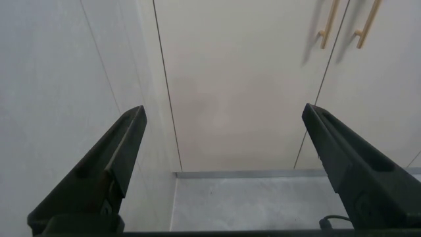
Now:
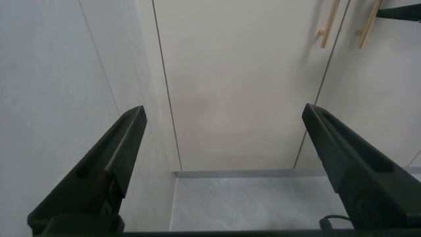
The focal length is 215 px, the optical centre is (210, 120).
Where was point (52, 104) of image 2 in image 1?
[54, 104]
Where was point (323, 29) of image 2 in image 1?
[323, 30]
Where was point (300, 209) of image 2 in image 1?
[300, 209]
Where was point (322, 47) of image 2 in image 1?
[322, 47]
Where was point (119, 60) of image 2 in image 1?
[120, 61]
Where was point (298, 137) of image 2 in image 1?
[298, 138]
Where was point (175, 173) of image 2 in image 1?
[175, 174]
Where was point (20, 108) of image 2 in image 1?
[22, 109]
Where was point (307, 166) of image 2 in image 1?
[307, 167]
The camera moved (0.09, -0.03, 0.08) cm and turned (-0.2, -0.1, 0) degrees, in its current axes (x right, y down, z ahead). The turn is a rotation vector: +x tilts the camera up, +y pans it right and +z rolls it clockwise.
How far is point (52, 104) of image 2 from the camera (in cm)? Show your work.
Match in image 1: (54, 104)
Lens distortion: small
With the camera's turn undone = (54, 104) rotated by (0.2, 0.1, 0) degrees = (55, 103)
Shift in x = 55 - 52 = 3 px, too small to triangulate
Depth ≈ 19.2 cm
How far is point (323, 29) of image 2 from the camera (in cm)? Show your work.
Match in image 1: (323, 30)
Lens distortion: small
With the camera's turn undone = (323, 30) rotated by (0.2, 0.1, 0) degrees = (324, 29)
Shift in x = 324 - 323 = 1 px, too small to triangulate
Depth ≈ 45.9 cm
